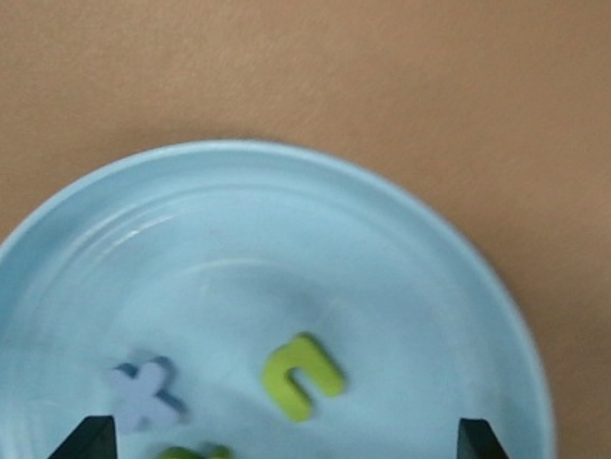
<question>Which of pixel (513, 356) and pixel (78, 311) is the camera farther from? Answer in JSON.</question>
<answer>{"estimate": "pixel (78, 311)"}</answer>
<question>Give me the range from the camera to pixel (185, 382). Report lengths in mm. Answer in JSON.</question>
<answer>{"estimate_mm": 208}</answer>
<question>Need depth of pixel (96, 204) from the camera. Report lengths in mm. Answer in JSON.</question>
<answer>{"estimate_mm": 190}</answer>
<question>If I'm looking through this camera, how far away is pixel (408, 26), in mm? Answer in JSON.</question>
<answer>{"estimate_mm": 194}</answer>
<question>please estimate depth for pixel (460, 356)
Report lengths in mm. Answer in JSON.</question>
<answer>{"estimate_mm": 194}</answer>
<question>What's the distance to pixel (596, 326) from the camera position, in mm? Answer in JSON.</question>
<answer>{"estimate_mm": 197}</answer>
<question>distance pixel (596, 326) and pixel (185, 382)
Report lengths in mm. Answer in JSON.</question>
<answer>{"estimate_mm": 146}</answer>
